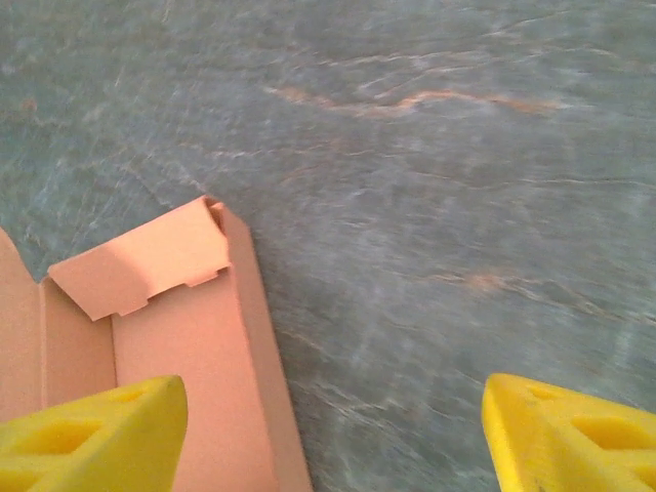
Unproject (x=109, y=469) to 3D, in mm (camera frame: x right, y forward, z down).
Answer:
(-36, 64, 37)

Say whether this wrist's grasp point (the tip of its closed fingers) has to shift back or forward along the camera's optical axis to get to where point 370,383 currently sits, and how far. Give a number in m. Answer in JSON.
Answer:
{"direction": "forward", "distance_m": 0.099}

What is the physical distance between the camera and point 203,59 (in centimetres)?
29.3

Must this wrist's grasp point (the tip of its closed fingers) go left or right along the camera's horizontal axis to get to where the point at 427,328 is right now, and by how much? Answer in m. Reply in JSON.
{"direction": "right", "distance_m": 0.046}

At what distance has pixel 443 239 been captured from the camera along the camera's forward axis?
0.672ft

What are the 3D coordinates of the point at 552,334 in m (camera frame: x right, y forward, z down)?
(0.099, 0.179, 0.041)

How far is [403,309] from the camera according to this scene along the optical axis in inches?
7.86

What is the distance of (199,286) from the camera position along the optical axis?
0.234 m

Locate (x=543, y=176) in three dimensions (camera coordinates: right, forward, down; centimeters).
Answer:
(10.7, 20.1, -3.3)

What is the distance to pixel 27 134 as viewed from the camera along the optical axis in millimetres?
321

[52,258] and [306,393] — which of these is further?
[52,258]

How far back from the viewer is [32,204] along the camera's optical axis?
11.59 inches

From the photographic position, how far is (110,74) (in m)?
0.317

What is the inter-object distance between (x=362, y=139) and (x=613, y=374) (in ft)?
0.553

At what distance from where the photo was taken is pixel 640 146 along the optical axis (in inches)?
7.61

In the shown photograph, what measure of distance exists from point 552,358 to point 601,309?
31mm

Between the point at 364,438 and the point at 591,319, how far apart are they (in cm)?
11.6

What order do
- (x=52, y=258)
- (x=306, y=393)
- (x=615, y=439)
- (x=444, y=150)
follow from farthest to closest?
(x=52, y=258) → (x=444, y=150) → (x=306, y=393) → (x=615, y=439)

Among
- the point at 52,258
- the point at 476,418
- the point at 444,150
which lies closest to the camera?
the point at 476,418

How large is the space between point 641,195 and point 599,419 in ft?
0.527

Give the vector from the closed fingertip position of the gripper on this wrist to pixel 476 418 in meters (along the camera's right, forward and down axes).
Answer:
(0.063, 0.083, 0.043)

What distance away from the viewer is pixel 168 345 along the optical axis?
227 millimetres

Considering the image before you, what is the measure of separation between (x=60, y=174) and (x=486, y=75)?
301 mm

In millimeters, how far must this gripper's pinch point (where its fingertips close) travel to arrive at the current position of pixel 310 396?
113

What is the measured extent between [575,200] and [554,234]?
0.067ft

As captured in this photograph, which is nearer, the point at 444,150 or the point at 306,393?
the point at 306,393

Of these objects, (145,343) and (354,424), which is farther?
(145,343)
